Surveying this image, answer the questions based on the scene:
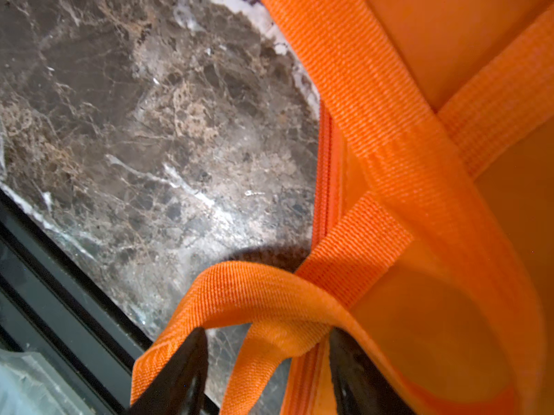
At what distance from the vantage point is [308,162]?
10.6cm

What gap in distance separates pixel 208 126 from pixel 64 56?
0.100 m

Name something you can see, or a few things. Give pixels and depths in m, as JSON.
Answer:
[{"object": "strap", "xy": [386, 107], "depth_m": 0.088}]

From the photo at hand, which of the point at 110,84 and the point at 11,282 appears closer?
the point at 110,84

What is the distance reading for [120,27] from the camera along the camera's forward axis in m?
0.121

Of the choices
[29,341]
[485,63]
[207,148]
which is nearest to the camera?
[485,63]

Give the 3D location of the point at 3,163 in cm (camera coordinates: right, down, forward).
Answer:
(-18.0, -2.7, 14.5)

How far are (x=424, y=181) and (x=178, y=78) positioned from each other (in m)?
0.120

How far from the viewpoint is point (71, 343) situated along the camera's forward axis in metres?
0.142

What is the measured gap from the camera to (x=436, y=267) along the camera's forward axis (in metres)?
0.095

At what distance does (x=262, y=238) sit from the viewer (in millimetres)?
113

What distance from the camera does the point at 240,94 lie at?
0.362 ft

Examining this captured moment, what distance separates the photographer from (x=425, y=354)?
9.9 cm

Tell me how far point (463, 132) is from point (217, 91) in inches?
4.10

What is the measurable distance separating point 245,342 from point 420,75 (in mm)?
131

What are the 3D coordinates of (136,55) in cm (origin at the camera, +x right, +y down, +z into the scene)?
(-7.5, -7.5, 12.0)

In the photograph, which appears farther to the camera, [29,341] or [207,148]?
[29,341]

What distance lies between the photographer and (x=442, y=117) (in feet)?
0.286
